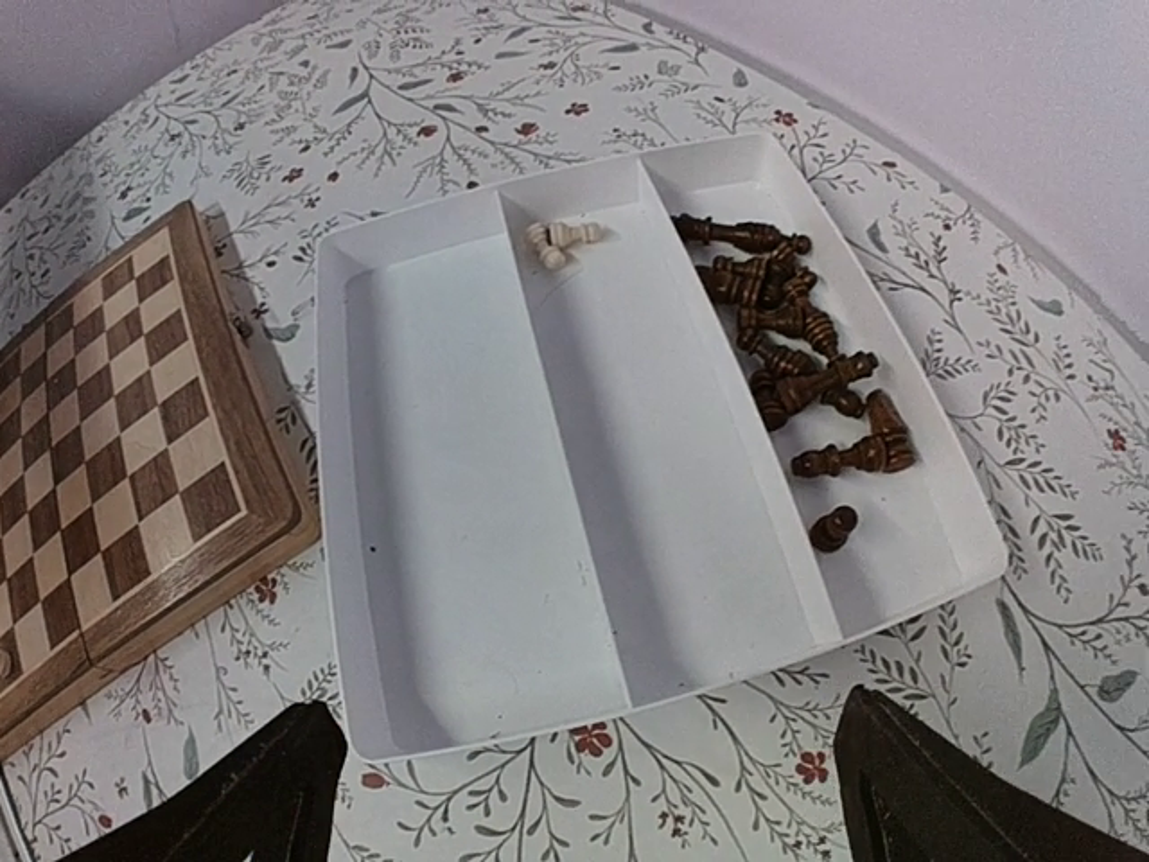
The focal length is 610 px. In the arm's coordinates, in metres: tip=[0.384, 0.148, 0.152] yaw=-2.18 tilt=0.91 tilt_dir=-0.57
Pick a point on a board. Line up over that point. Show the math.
Board: pixel (153, 501)
Spot straight below the gripper: (609, 725)
Offset right in the picture ≈ -0.221 m
Offset up in the picture ≈ 0.091 m
Picture right, in the arm's axes = (cos(yaw), sin(yaw)) = (cos(-2.18), sin(-2.18)) = (-0.572, -0.820)
Picture up, in the arm's axes = (-sin(yaw), cos(yaw)) = (0.820, -0.572)
Move = offset right · picture right + offset up · picture up = -0.221 · (-0.572, -0.820) + 0.091 · (0.820, -0.572) = (0.201, 0.129) m
Target = tip + move = (0.384, 0.148) + (0.201, 0.129) = (0.585, 0.277) m
Length of the move = √(0.201² + 0.129²) = 0.239 m
Lined up already (within 0.02 m)? 0.239 ≥ 0.02, so no
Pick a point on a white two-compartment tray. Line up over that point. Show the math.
White two-compartment tray: pixel (616, 430)
Spot straight below the gripper: (609, 725)
Offset right in the picture ≈ 0.008 m
Offset up in the picture ≈ 0.128 m
Picture right, in the arm's axes = (cos(yaw), sin(yaw)) = (cos(-2.18), sin(-2.18)) = (-0.572, -0.820)
Picture up, in the arm's axes = (-sin(yaw), cos(yaw)) = (0.820, -0.572)
Move = offset right · picture right + offset up · picture up = 0.008 · (-0.572, -0.820) + 0.128 · (0.820, -0.572) = (0.100, -0.080) m
Target = tip + move = (0.384, 0.148) + (0.100, -0.080) = (0.484, 0.068) m
Length of the move = √(0.100² + (-0.080)²) = 0.128 m
Lined up already (within 0.02 m)? 0.128 ≥ 0.02, so no
